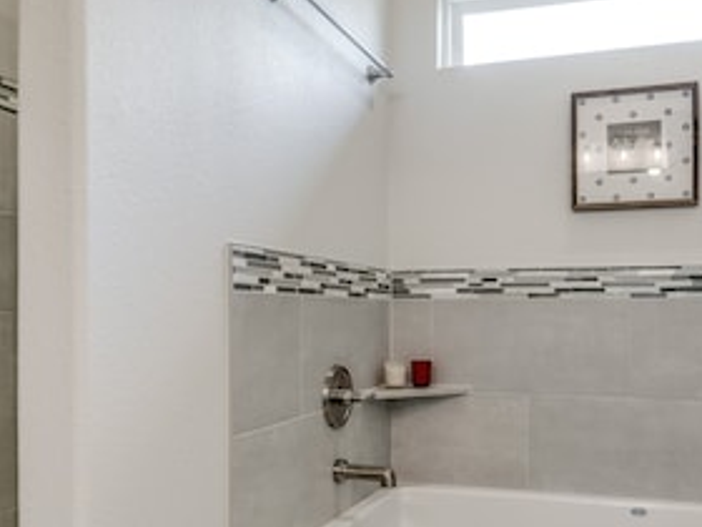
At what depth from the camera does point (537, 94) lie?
2.28m

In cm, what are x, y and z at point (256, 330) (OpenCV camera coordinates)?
(-20, 15, 155)

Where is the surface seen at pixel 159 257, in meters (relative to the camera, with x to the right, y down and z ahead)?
(-0.33, 0.00, 1.26)

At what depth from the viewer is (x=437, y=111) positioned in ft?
7.90

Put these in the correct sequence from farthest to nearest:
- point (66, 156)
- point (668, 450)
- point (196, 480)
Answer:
point (668, 450) > point (196, 480) > point (66, 156)

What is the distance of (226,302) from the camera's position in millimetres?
1439

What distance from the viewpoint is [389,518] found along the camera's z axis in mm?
2061

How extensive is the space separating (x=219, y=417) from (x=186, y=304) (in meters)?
0.25

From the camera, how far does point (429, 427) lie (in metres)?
2.30

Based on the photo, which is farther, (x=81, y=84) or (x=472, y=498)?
(x=472, y=498)

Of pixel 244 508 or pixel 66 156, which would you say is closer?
pixel 66 156

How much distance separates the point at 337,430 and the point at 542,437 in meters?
0.72

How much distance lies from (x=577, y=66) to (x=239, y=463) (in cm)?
163

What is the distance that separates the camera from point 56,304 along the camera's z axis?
3.62 ft

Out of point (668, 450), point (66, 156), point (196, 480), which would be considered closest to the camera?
point (66, 156)

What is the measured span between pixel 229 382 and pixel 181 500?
0.26m

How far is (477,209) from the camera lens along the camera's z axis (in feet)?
7.65

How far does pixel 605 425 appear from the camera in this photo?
82.6 inches

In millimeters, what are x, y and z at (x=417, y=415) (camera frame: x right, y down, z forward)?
(235, 528, 2317)

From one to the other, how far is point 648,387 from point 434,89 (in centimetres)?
123

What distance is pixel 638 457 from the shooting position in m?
2.05

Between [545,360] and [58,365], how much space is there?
5.10 feet

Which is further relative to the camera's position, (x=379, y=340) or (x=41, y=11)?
(x=379, y=340)
